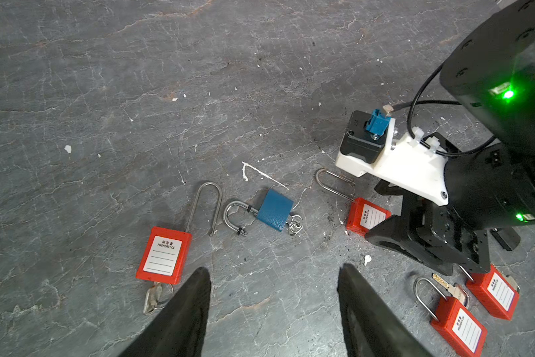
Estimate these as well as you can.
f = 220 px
Up-down offset from the TCP line to the thin key seen at (456,290), per the wrist camera in centimetres? 18.8 centimetres down.
Which way, and how far, should the hand shift sideways to be centered on the blue padlock seen at (274,212) in centimetres? 0.2 centimetres right.
How far apart are the jaw tips and the red plastic padlock seen at (367,214) in centimetres? 22.3 centimetres.
20 centimetres forward along the gripper axis — would that still leave it short of the thin key seen at (456,290)? No.
How should I move, left or right, to get my gripper in line with the thin key seen at (456,290)? Right.
From the tips of the fingers, how far forward along the approach axis is the blue padlock seen at (274,212) in centimetres? 14.6 centimetres.
